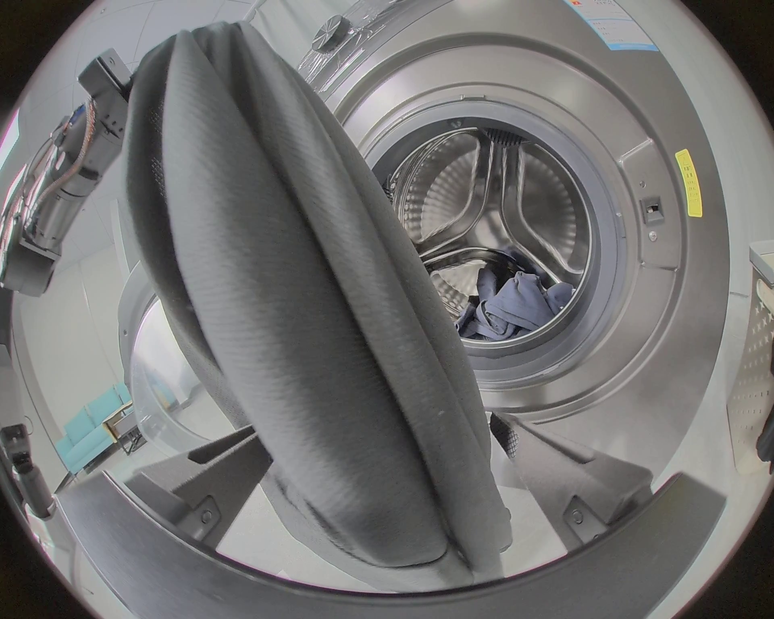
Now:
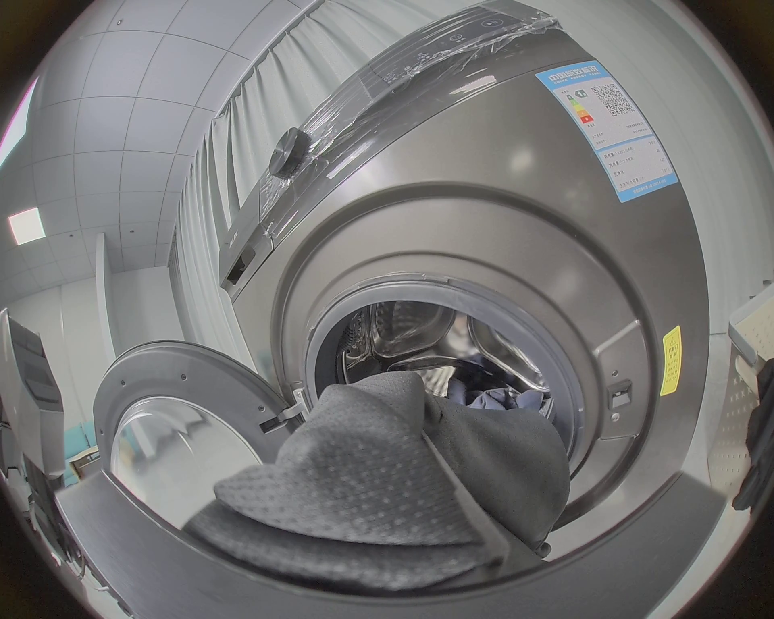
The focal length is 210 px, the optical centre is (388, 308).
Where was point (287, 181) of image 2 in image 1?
[330, 54]
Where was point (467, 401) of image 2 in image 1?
[497, 289]
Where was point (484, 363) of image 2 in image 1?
[516, 257]
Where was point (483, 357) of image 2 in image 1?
[514, 251]
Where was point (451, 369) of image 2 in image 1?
[482, 263]
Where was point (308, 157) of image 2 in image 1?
[351, 32]
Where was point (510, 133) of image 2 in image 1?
out of view
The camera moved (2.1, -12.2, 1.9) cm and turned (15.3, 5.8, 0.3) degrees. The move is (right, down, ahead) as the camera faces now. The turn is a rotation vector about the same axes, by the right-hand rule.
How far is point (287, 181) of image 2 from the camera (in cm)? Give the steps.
In image 1: (330, 54)
Lens distortion: too large to triangulate
Depth by eye ≈ 19.5 cm
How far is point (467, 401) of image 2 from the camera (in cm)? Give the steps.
In image 1: (497, 289)
Lens distortion: too large to triangulate
Depth by eye ≈ 39.7 cm
